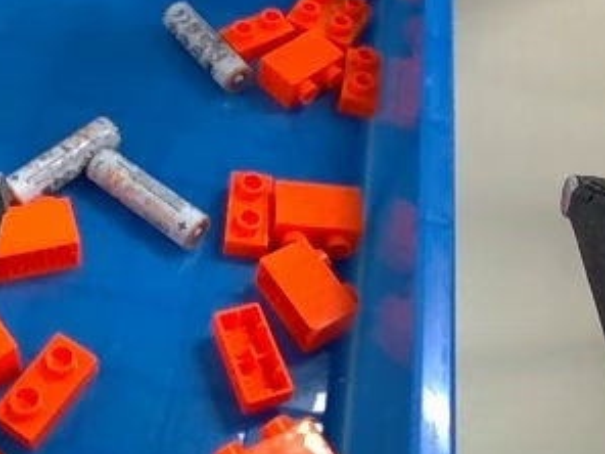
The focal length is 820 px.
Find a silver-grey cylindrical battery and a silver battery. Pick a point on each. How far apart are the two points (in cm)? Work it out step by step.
Silver-grey cylindrical battery: at (125, 180), depth ≈ 27.1 cm
Silver battery: at (50, 170), depth ≈ 27.0 cm
Offset across the image ≈ 2.5 cm
Depth offset = 27.1 − 27.0 = 0.1 cm
Total distance = √(offset across the image² + depth offset²) = √(2.5² + 0.1²) = 2.5 cm
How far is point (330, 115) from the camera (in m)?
0.313
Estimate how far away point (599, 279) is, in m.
0.095
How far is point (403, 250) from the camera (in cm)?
22.6
